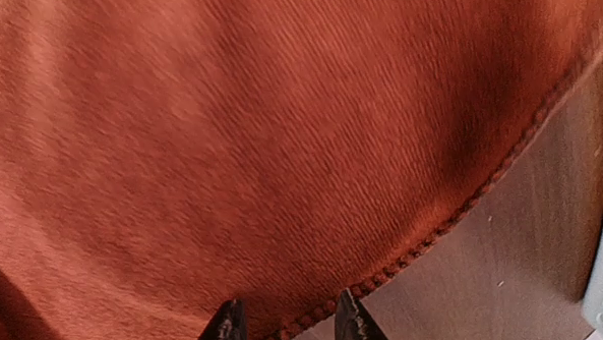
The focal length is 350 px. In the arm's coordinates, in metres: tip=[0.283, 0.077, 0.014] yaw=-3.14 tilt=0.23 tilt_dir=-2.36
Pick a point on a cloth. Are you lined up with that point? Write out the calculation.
Cloth: at (239, 93)
Going straight down, the gripper lands at: (288, 301)
Offset right in the image ≈ -0.010 m
Offset up in the image ≈ 0.065 m
Image right, in the arm's axes = (cos(yaw), sin(yaw)) = (cos(-3.14), sin(-3.14)) = (-1.000, -0.002)
Image up, in the arm's axes = (-sin(yaw), cos(yaw)) = (0.002, -1.000)
Move = offset right × image right + offset up × image up = -0.010 × (-1.000, -0.002) + 0.065 × (0.002, -1.000) = (0.010, -0.065) m
Target = tip + move = (0.283, 0.077) + (0.010, -0.065) = (0.293, 0.012) m
Distance to move = √(0.010² + (-0.065)²) = 0.066 m
Lined up (within 0.02 m)? 0.066 ≥ 0.02, so no
